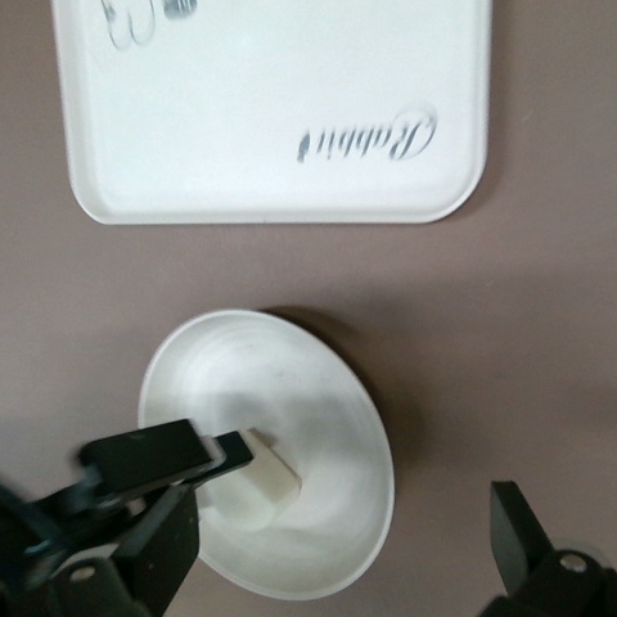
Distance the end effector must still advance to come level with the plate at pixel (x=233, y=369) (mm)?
173

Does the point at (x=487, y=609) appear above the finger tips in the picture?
no

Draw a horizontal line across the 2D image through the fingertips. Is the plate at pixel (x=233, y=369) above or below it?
above

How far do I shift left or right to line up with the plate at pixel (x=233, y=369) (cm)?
8.5 left

